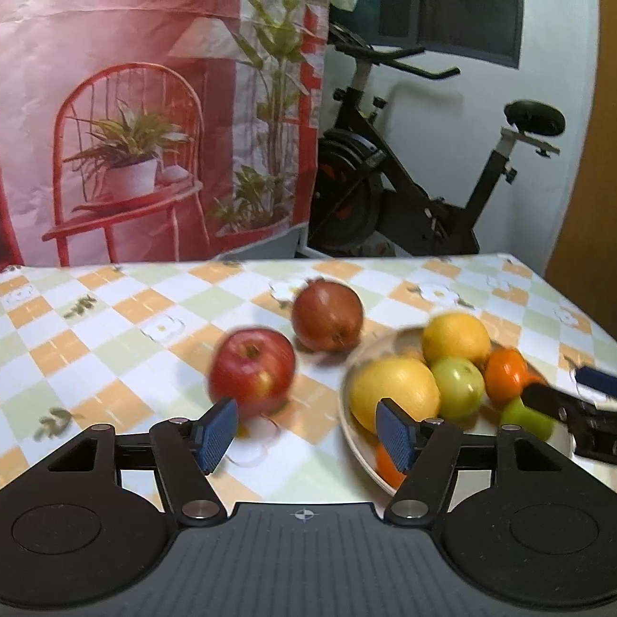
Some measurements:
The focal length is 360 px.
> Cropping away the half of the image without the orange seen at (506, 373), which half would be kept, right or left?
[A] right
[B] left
[A]
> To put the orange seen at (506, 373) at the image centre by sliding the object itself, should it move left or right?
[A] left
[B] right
[A]
